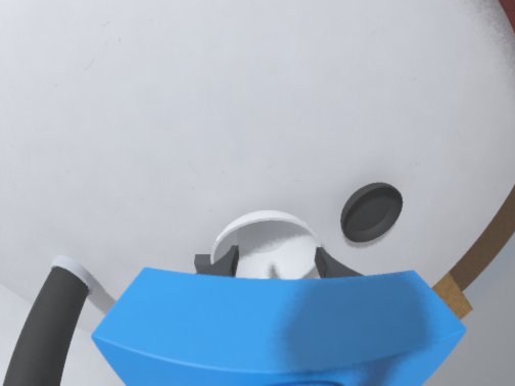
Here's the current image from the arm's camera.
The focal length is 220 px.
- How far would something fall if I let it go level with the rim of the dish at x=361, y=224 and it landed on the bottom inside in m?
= 0.015
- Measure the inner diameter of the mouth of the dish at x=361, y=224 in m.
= 0.080
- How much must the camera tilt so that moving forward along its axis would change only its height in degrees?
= 33
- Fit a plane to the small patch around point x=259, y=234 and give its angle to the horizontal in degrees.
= 0
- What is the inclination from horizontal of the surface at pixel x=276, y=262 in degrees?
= 50
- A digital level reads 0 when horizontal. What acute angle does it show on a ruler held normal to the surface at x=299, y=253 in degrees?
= 33
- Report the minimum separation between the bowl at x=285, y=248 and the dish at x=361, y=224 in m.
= 0.036
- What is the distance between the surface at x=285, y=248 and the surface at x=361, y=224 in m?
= 0.099
